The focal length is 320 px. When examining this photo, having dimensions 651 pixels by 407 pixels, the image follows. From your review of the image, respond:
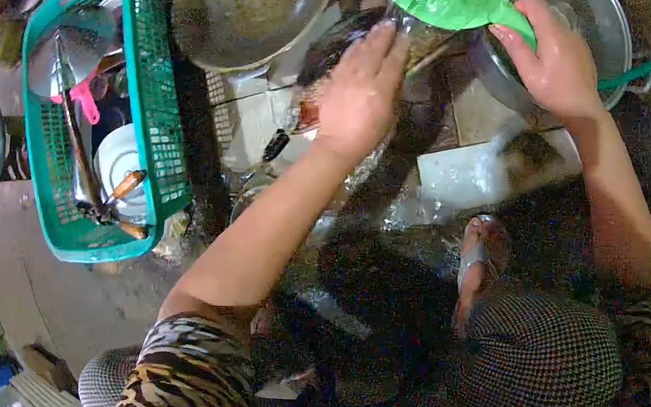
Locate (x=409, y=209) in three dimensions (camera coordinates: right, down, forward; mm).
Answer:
(183, 16, 685)

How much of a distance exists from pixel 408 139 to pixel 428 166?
0.074 meters

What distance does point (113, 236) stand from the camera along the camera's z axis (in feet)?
1.912

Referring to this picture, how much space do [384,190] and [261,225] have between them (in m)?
0.427

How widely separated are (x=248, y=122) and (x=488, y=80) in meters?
0.558

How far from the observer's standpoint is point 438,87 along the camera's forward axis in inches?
24.75

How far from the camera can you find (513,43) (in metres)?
0.240

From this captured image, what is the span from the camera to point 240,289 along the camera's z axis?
12.03 inches

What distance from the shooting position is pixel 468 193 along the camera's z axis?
645 mm

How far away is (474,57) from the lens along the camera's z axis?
59.8cm

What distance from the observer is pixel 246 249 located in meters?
0.311

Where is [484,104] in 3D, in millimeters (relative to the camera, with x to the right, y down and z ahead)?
(349, -207, 611)

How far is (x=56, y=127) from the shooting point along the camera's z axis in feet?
1.859

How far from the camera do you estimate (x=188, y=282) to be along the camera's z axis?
305mm

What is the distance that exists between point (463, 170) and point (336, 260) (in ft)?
1.103

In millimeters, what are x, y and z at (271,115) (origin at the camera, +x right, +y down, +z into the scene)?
(-125, -202, 713)
